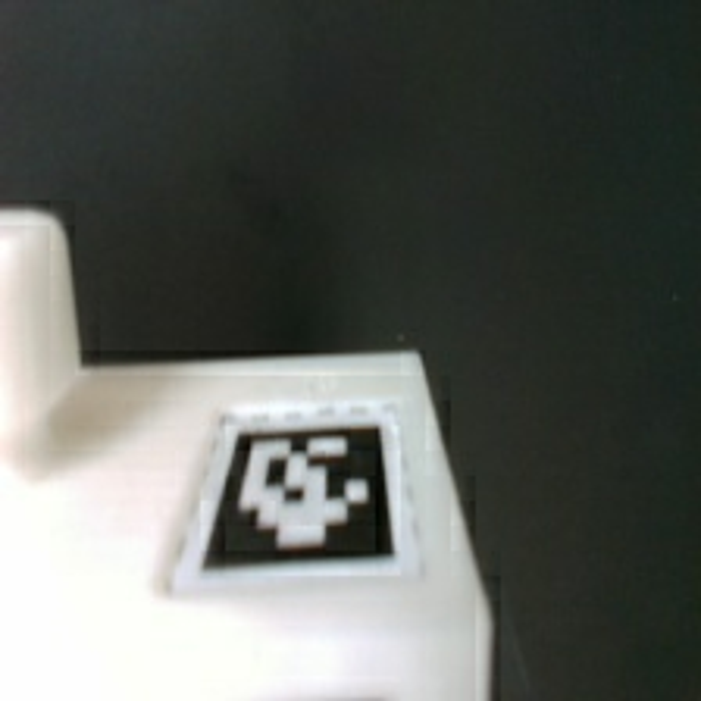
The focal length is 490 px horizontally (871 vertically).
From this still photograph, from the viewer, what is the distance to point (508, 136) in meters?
0.13

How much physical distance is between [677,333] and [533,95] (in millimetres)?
61

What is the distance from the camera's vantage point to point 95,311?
124 millimetres

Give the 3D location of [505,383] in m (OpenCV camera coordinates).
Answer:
(0.043, 0.006, 0.141)

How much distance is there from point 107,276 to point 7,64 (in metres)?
0.03

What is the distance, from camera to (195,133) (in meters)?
0.12

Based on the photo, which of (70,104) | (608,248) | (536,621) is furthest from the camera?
(536,621)

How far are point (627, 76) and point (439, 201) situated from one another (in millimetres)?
50

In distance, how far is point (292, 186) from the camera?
122 millimetres

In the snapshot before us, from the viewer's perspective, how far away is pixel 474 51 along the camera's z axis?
4.73 inches

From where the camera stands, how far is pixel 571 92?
0.12 meters

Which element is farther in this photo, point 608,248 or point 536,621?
point 536,621

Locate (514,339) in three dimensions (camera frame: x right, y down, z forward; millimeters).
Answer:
(44, -1, 138)

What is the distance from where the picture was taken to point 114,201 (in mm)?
119

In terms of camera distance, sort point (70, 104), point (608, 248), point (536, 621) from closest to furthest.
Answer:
point (70, 104)
point (608, 248)
point (536, 621)

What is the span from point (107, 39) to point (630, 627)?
0.18 m

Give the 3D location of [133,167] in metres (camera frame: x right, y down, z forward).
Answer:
(-0.053, -0.024, 0.118)

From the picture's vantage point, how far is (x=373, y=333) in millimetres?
133

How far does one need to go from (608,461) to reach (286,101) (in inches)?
4.37

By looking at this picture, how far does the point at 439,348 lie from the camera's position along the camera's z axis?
0.446 ft

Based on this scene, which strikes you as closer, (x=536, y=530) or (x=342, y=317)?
(x=342, y=317)

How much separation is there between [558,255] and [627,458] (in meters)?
0.05

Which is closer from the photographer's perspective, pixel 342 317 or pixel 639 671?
pixel 342 317
